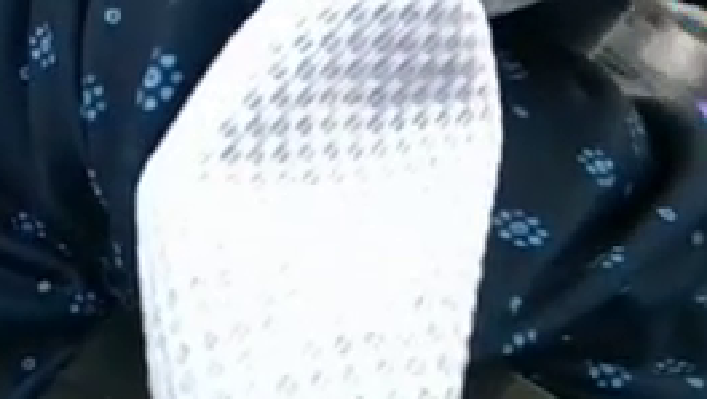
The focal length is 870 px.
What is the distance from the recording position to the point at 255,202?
0.07 metres

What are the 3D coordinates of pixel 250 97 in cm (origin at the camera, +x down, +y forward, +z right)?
(-0.9, 7.4, -0.9)

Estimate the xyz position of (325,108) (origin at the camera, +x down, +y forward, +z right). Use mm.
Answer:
(-8, 76, -3)

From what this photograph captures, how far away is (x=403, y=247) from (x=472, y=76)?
0.056ft

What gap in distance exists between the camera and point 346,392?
0.07m

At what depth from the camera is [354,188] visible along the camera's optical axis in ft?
0.25

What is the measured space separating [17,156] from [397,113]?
0.172 feet

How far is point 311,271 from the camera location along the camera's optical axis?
0.07 metres

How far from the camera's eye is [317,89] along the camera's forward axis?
0.08m

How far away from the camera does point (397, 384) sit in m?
0.07

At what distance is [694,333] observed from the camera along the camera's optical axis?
0.11m

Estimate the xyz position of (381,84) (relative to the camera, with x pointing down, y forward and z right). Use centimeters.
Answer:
(-1.0, 7.8, 0.2)

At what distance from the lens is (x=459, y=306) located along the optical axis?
7.6 cm

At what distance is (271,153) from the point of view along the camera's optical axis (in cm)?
7.4
